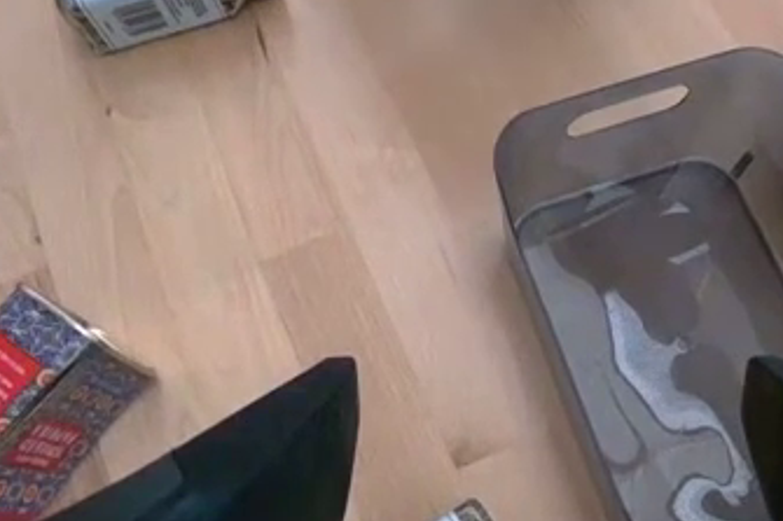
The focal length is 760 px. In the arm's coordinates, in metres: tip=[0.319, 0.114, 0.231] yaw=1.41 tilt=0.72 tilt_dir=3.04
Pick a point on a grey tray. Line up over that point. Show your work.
Grey tray: at (550, 148)
Spot straight below the gripper: (539, 500)
Gap right in the image ~ 0.007 m
Gap up in the image ~ 0.146 m
Image right, in the arm's axes = (cos(yaw), sin(yaw)) = (cos(1.41), sin(1.41)) = (0.160, 0.987)
Image up, in the arm's axes = (-sin(yaw), cos(yaw)) = (-0.987, 0.160)
Move = gap right * image right + gap up * image up = 0.007 * (0.160, 0.987) + 0.146 * (-0.987, 0.160) = (-0.143, 0.030) m
Goal = tip + move = (0.319, 0.114) + (-0.143, 0.030) = (0.176, 0.144) m
Distance to move = sqrt((-0.143)**2 + 0.030**2) = 0.146 m
Already lined up (within 0.02 m)? 0.146 >= 0.02, so no
